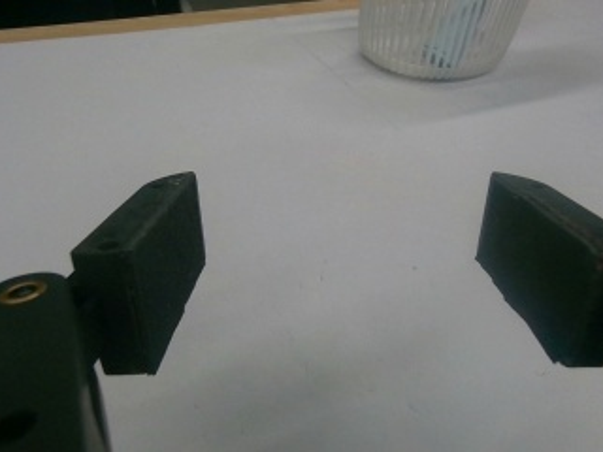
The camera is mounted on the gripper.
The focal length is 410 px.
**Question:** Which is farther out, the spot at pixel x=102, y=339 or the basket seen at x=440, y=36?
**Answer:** The basket seen at x=440, y=36 is farther.

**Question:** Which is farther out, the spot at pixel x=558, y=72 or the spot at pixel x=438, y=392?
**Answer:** The spot at pixel x=558, y=72 is farther.

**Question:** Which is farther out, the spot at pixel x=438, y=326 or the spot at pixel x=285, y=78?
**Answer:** The spot at pixel x=285, y=78 is farther.

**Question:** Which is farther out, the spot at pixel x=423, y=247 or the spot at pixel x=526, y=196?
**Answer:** The spot at pixel x=423, y=247 is farther.

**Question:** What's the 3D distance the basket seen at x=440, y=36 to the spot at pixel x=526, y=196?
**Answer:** Roughly 23.9 cm in a straight line.

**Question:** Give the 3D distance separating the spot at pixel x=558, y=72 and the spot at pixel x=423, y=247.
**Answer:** It's about 26.7 cm.

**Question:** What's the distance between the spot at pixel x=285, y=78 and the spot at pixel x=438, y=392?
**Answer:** Approximately 25.0 cm.

